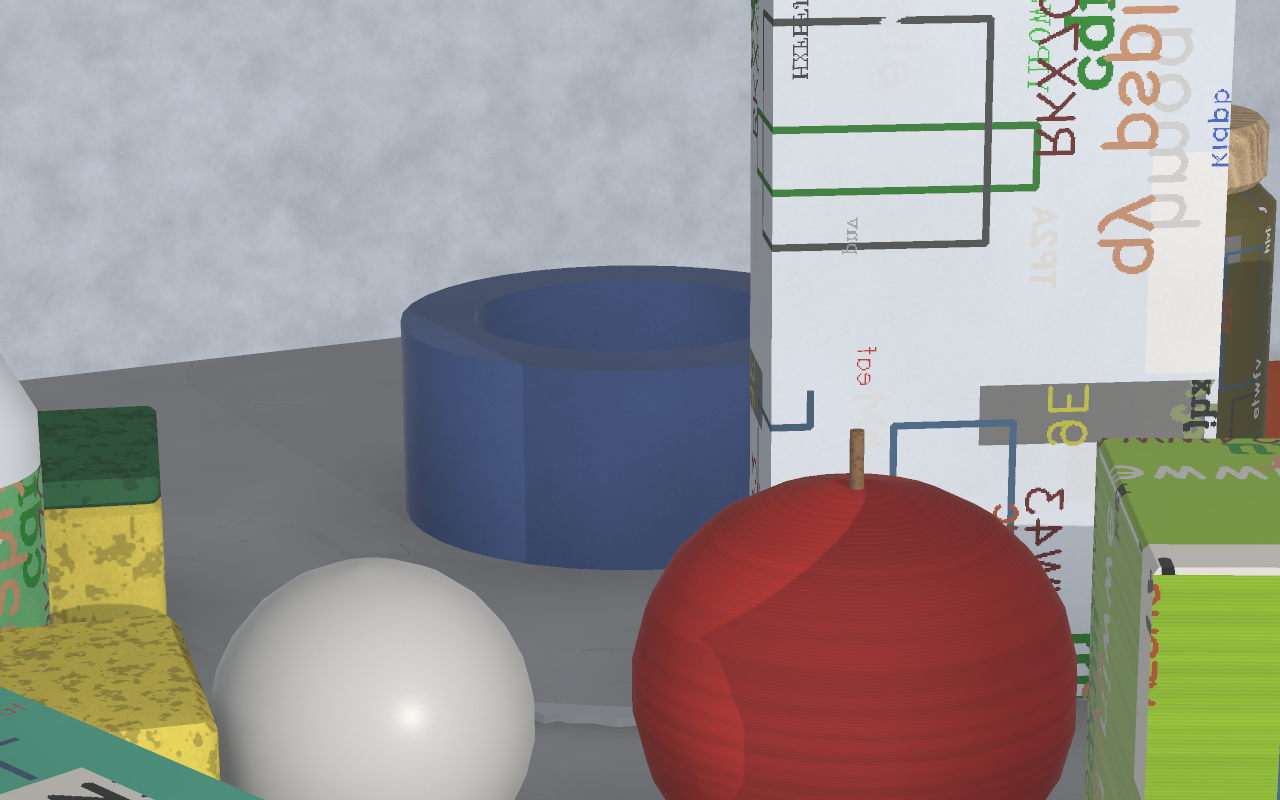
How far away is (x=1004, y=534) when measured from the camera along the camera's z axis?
0.505 metres

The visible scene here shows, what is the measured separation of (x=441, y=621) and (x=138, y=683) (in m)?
0.055

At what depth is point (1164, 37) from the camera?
1.877 feet

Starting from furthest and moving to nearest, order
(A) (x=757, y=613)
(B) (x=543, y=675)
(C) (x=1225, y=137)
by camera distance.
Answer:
(B) (x=543, y=675) → (C) (x=1225, y=137) → (A) (x=757, y=613)

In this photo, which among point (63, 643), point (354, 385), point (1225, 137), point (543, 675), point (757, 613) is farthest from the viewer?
point (354, 385)

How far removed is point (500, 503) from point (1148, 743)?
316mm

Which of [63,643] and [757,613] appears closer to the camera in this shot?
[757,613]

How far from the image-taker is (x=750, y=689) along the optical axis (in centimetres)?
48.3

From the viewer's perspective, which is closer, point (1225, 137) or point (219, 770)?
point (219, 770)

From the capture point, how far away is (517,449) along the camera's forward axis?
27.17 inches

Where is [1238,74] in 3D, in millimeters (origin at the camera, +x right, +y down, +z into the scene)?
(687, -373, 3400)

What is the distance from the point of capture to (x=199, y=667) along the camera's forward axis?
630mm

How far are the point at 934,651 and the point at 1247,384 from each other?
0.231 metres

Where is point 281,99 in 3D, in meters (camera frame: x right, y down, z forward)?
(-0.383, -0.321, 3.164)

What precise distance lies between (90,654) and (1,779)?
0.179m

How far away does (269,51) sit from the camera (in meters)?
3.149

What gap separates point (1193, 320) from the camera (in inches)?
23.12

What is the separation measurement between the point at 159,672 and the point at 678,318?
277 mm

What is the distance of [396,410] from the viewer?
2.722 ft

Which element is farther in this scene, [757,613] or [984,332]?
[984,332]

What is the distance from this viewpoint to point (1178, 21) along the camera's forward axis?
0.571m

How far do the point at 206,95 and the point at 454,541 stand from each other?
2497 mm

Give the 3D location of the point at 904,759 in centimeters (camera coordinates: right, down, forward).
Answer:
(4.3, 5.8, 47.9)
